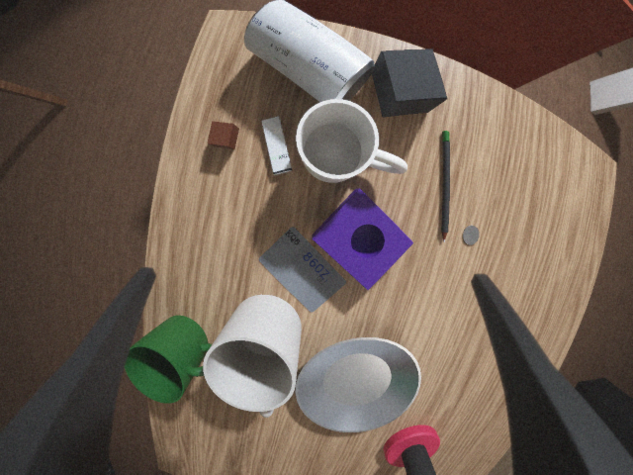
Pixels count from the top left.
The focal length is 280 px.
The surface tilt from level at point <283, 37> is 23 deg.
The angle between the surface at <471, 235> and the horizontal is 0 deg.
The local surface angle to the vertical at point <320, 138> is 90 deg.
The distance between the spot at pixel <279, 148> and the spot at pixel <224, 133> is 6 centimeters.
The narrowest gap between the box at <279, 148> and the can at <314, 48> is 4 centimeters.
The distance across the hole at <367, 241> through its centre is 3 centimeters.
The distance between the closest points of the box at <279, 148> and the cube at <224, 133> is 3 centimeters.
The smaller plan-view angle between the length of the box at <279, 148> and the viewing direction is 13 deg.
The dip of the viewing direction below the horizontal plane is 81 deg.
